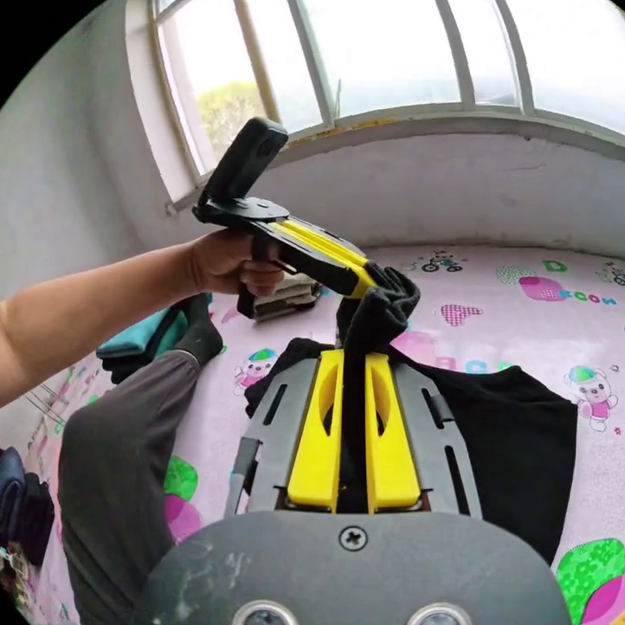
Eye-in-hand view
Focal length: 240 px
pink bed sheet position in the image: 543,315
